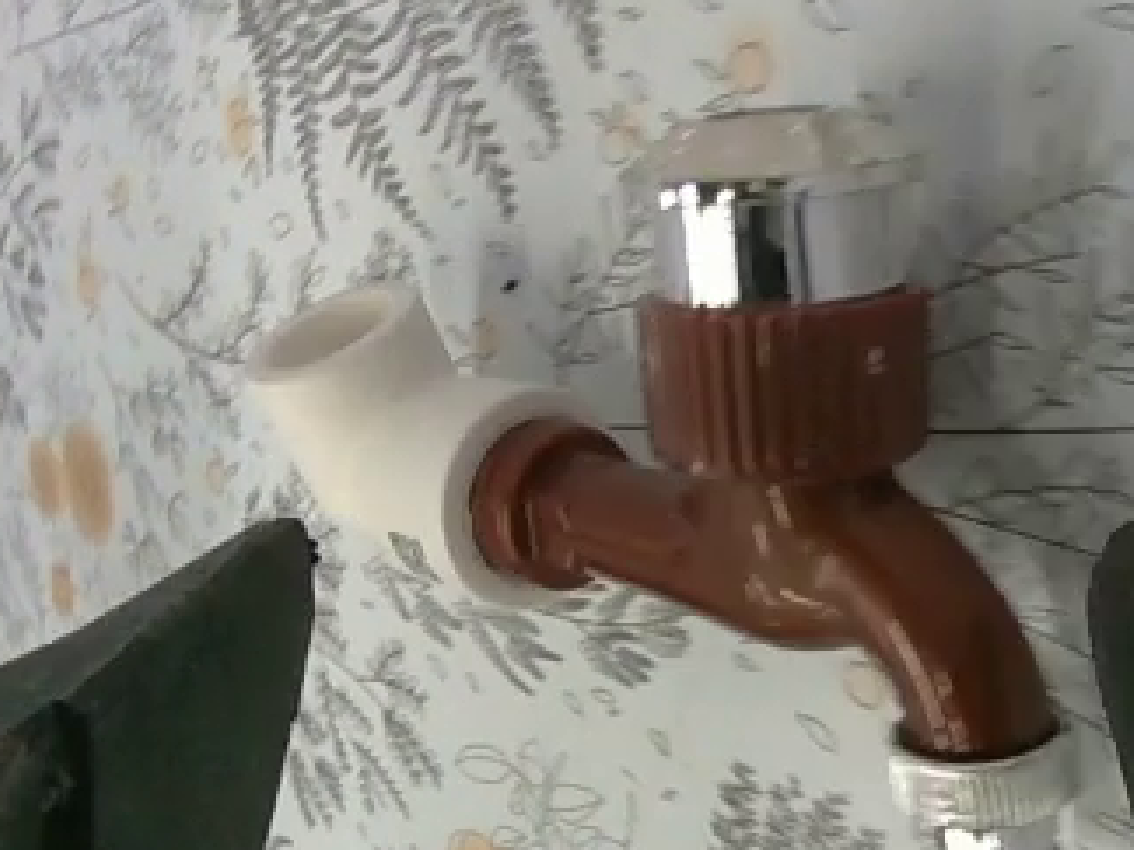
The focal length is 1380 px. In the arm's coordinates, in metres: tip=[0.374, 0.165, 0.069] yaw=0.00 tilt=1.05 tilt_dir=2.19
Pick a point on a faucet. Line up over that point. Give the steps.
Faucet: at (775, 522)
Where the gripper would land: (809, 533)
Offset right in the image ≈ -0.004 m
Offset up in the image ≈ 0.001 m
Image right, in the arm's axes = (cos(yaw), sin(yaw)) = (cos(0.00), sin(0.00)) = (1.000, 0.000)
Image up, in the arm's axes = (-sin(yaw), cos(yaw)) = (0.000, 1.000)
Move = offset right × image right + offset up × image up = -0.004 × (1.000, 0.000) + 0.001 × (0.000, 1.000) = (-0.004, 0.001) m
New position = tip + move = (0.374, 0.165) + (-0.004, 0.001) = (0.370, 0.166) m
Length of the move = √((-0.004)² + 0.001²) = 0.004 m
Lined up before the move (within 0.02 m)? 0.004 < 0.02, so yes
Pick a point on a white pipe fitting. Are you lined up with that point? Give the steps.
White pipe fitting: at (386, 428)
Where the gripper would land: (809, 533)
Offset right in the image ≈ -0.085 m
Offset up in the image ≈ 0.006 m
Image right, in the arm's axes = (cos(yaw), sin(yaw)) = (cos(0.00), sin(0.00)) = (1.000, 0.000)
Image up, in the arm's axes = (-sin(yaw), cos(yaw)) = (0.000, 1.000)
Move = offset right × image right + offset up × image up = -0.085 × (1.000, 0.000) + 0.006 × (0.000, 1.000) = (-0.085, 0.006) m
New position = tip + move = (0.374, 0.165) + (-0.085, 0.006) = (0.289, 0.171) m
Length of the move = √((-0.085)² + 0.006²) = 0.085 m
Lined up (within 0.02 m)? 0.085 ≥ 0.02, so no
